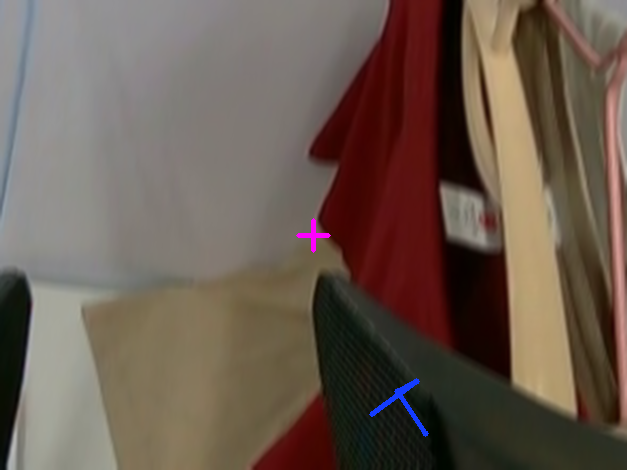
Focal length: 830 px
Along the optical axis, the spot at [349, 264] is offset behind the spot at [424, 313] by 12.8 in.
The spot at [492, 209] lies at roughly 12.9 in from the camera.
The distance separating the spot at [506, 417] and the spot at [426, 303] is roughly 9.2 in.
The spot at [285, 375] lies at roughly 29.3 in from the camera.
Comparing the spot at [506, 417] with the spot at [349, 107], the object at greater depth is the spot at [349, 107].
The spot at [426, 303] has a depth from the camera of 12.7 in.
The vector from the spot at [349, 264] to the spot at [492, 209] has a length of 12.9 in.
